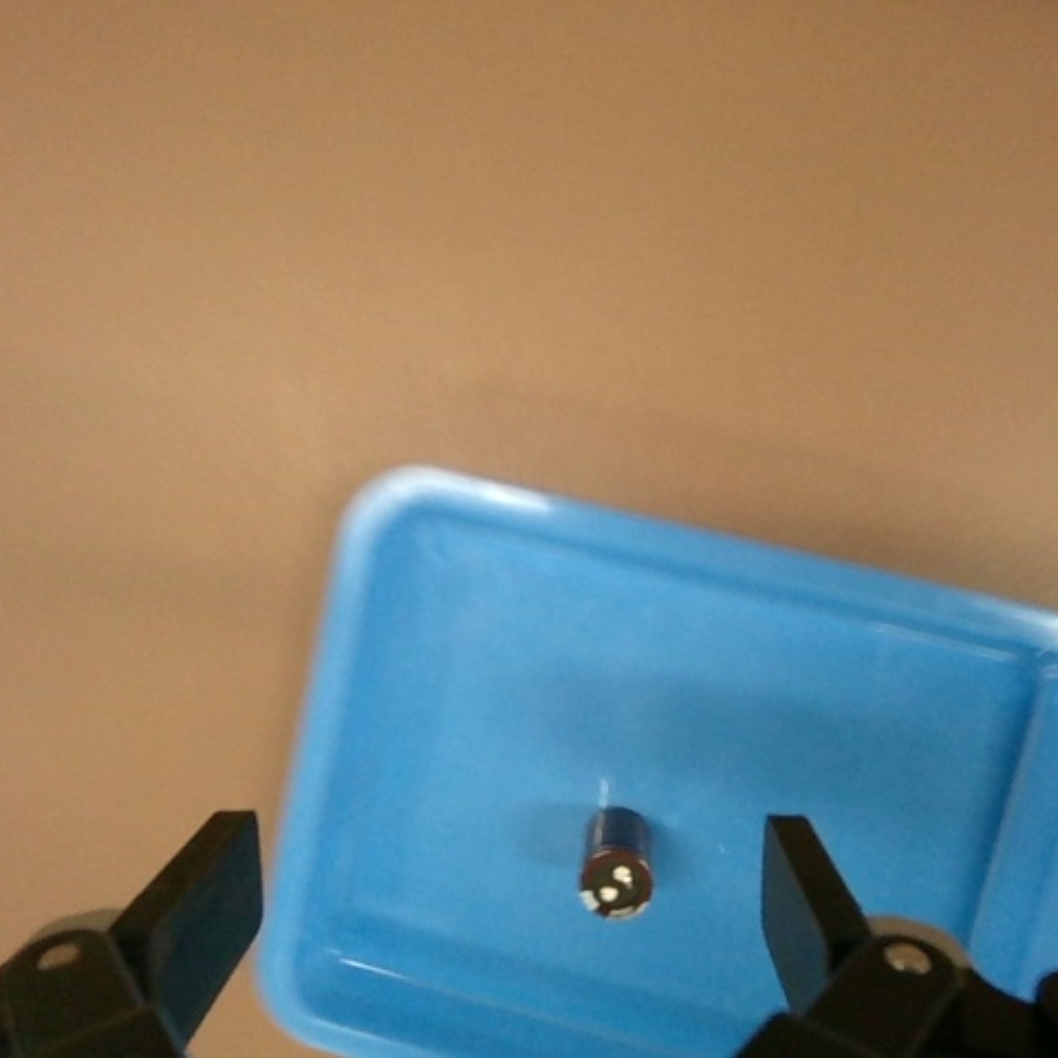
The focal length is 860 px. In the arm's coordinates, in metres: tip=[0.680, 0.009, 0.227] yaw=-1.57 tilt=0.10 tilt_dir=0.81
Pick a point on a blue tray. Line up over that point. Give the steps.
Blue tray: pixel (541, 660)
Where the gripper would land: (578, 669)
Error right in the picture ≈ -0.017 m
Error up in the picture ≈ 0.005 m
Picture right, in the arm's axes = (cos(yaw), sin(yaw)) = (cos(-1.57), sin(-1.57)) = (0.001, -1.000)
Picture up, in the arm's axes = (-sin(yaw), cos(yaw)) = (1.000, 0.001)
Move = error right · picture right + error up · picture up = -0.017 · (0.001, -1.000) + 0.005 · (1.000, 0.001) = (0.005, 0.017) m
New position = tip + move = (0.680, 0.009) + (0.005, 0.017) = (0.685, 0.026) m
Length of the move = √(0.005² + 0.017²) = 0.018 m
Lined up to begin with (within 0.02 m)? 0.018 < 0.02, so yes
